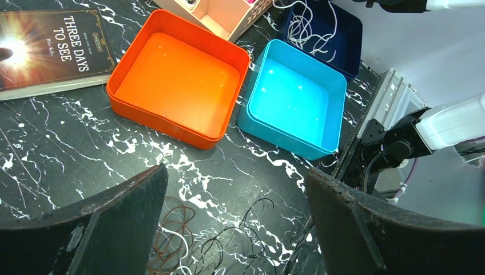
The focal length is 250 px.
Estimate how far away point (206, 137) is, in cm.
37.4
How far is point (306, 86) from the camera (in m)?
0.54
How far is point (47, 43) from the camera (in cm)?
37.8
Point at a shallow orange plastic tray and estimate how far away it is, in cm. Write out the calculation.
Position in the image: (175, 80)
Edges: (155, 129), (204, 29)
Size in pixels = √((204 - 155)² + (129 - 29)²) = 111 px
Physical size ≈ 19.5 cm
Depth = focal length · physical size / size in pixels = 250 · 19.5 / 111 = 43.9 cm
